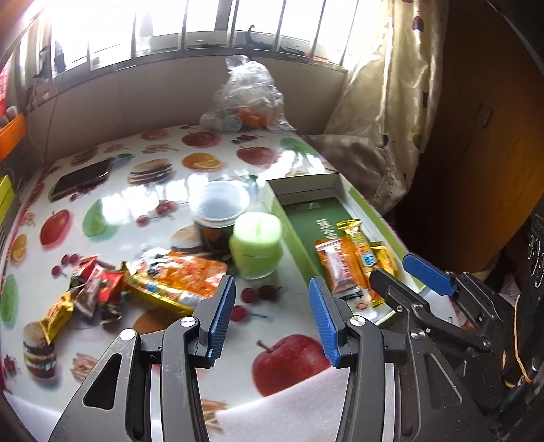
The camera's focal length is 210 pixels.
<question>What's the depth of the orange packet near (190, 272) in this frame?
(A) 45.6 centimetres
(B) 22.5 centimetres</question>
<answer>(B)</answer>
<question>Work out how far the green jar near (255, 245) is from the camera's viewpoint.
(A) 10.3 centimetres
(B) 37.2 centimetres
(C) 19.6 centimetres
(D) 5.4 centimetres</question>
<answer>(C)</answer>
<question>How far is the white-lidded cup near (221, 204) from me, looking through this camera?
(A) 22.9 centimetres
(B) 42.6 centimetres</question>
<answer>(A)</answer>
<question>Which is nearest the camera out of pixel (252, 203) and the plastic bag near (248, 99)?
(A) the plastic bag near (248, 99)
(B) pixel (252, 203)</question>
<answer>(B)</answer>
<question>Is the green box near (306, 184) less than 20 centimetres away from where the picture was taken?
(A) Yes
(B) No</question>
<answer>(B)</answer>
